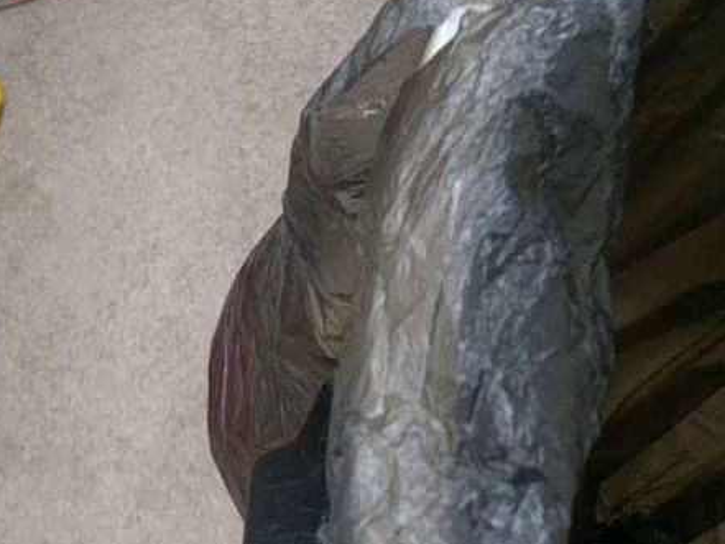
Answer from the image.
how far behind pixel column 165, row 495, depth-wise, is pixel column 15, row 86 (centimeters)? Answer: 31.8 cm
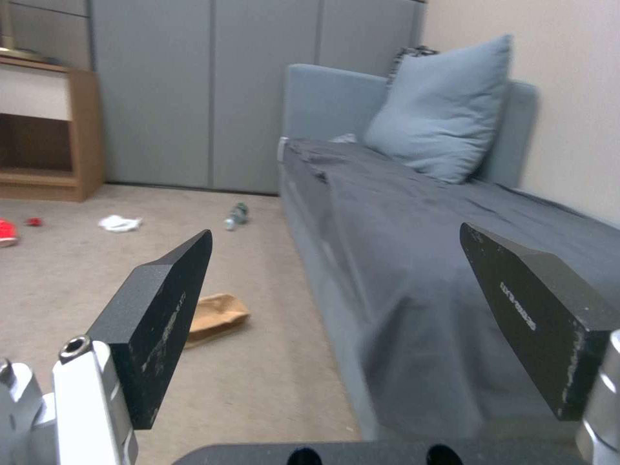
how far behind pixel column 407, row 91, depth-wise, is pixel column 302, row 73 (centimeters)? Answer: 20.6 cm
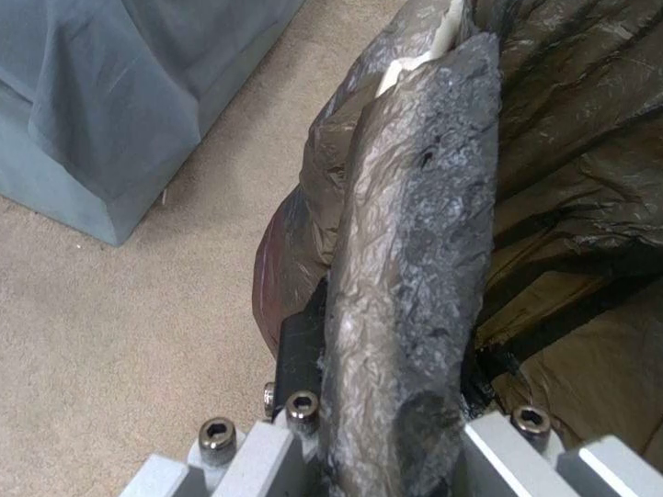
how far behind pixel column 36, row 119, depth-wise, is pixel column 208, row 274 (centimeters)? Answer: 19.1 cm
